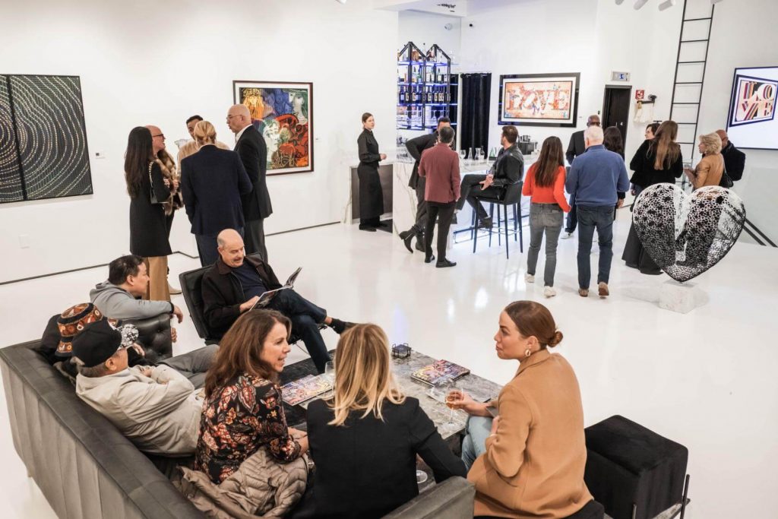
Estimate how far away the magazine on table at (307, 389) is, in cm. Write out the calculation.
Endpoints: (282, 397), (333, 378)
Real size: about 27.3 cm
Size in the image = sqrt((333 - 282)^2 + (397 - 378)^2) = 54 px
Focal length: about 620 px
Distance from the camera = focal length * real size / size in the image = 620 * 27.3 / 54 = 313.4 cm
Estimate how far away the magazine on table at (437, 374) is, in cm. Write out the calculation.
Endpoints: (411, 376), (469, 371)
Real size: about 30.5 cm
Size in the image = sqrt((469 - 411)^2 + (376 - 371)^2) = 58 px
Distance from the camera = focal length * real size / size in the image = 620 * 30.5 / 58 = 326.0 cm
